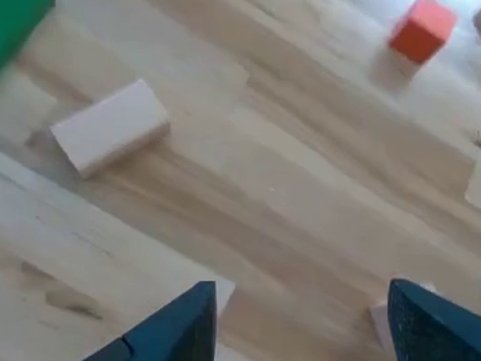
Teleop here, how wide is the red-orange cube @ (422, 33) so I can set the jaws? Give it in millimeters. 34 mm
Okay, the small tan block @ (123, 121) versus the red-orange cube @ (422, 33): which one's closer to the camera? the small tan block
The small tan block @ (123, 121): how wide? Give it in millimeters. 32 mm
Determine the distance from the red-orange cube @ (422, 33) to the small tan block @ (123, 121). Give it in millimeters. 215 mm
